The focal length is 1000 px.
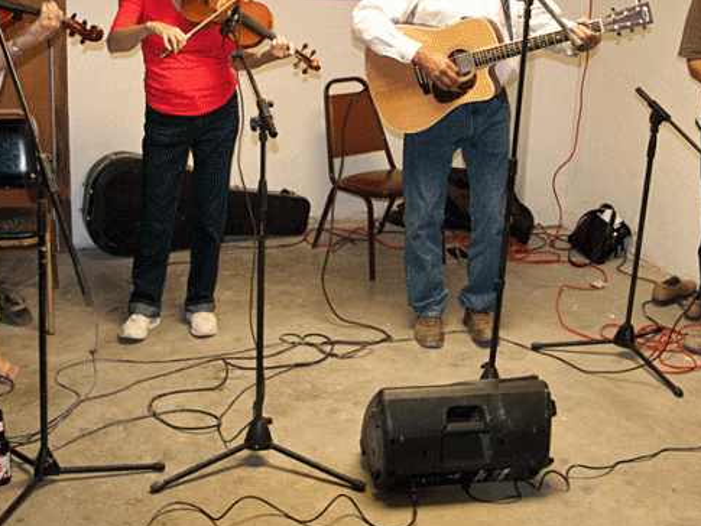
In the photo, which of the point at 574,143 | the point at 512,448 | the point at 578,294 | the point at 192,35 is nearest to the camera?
the point at 512,448

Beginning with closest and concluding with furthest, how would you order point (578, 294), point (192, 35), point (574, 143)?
1. point (192, 35)
2. point (578, 294)
3. point (574, 143)

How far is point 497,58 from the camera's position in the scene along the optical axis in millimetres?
3658

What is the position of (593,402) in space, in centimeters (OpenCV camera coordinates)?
(87, 50, 366)

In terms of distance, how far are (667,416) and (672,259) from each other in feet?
5.20

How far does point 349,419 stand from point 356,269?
147 cm

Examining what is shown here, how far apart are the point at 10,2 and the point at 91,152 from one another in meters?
2.04

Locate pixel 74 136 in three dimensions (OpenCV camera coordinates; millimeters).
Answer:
(-1350, -619, 4826)

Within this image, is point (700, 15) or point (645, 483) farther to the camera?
point (700, 15)

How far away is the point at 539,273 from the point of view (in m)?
4.95

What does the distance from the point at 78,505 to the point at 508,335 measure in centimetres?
193

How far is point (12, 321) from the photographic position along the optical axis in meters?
4.14

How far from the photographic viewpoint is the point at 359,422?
3.46m

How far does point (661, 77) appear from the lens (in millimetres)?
4926

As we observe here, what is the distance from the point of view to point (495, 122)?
12.7 feet

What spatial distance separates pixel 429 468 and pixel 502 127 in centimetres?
152

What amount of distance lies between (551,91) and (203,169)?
7.79ft

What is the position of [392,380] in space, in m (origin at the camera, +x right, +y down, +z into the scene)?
(0.15, 0.43, 3.76)

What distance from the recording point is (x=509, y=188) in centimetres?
317

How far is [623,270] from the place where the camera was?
502 cm

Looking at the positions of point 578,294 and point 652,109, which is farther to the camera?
point 578,294

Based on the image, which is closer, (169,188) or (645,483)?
(645,483)

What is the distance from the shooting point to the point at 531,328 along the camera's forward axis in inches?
168
